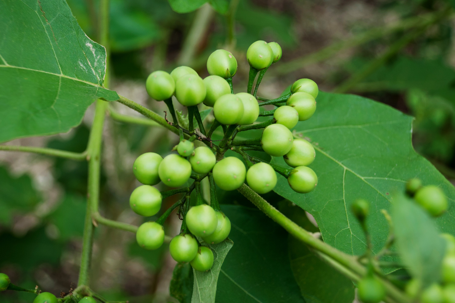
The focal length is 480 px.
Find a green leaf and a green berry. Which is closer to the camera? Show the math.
Green leaf: at (417, 240), depth ≈ 14.2 cm
Green berry: at (145, 201), depth ≈ 19.5 cm
Compare the depths: 14.2 < 19.5
Closer: green leaf
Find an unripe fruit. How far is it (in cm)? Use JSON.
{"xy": [229, 173], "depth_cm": 18.6}
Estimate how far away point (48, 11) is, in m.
0.230
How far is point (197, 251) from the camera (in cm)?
19.9
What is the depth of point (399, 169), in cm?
25.8
